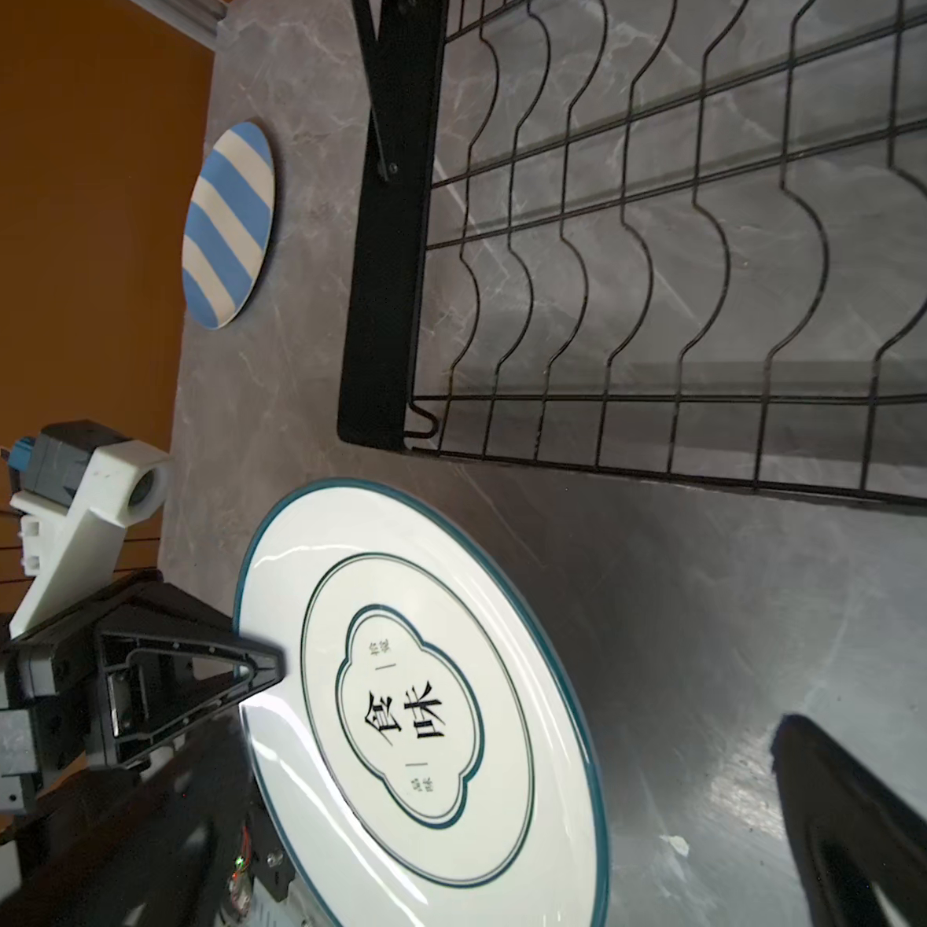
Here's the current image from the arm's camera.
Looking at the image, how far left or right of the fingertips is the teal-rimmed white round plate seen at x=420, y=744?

Left by 4 cm.

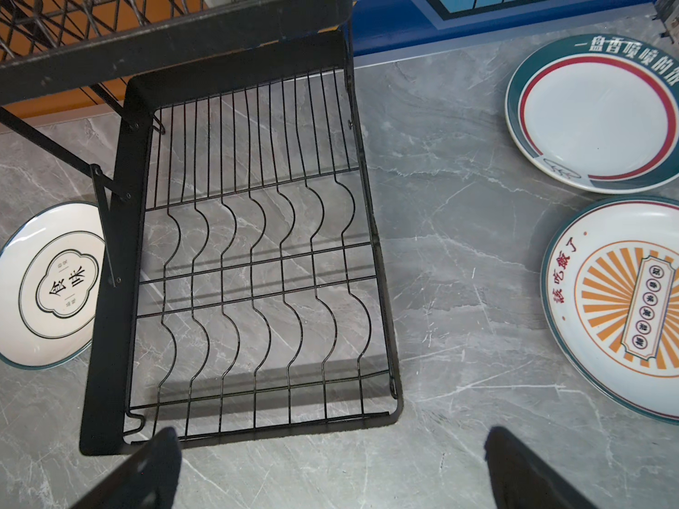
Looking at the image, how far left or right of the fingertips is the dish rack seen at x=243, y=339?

Left by 11 cm.

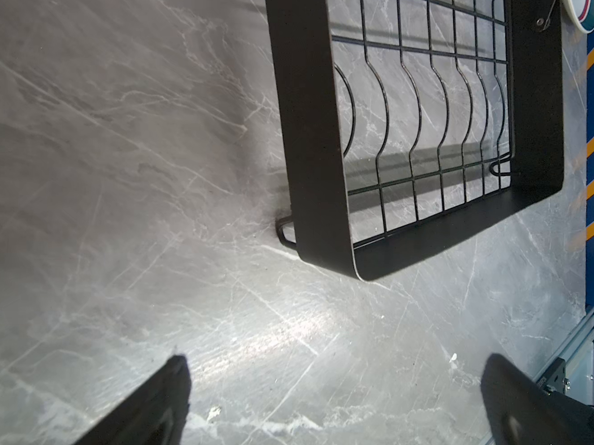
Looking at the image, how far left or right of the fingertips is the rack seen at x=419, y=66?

Right by 7 cm.

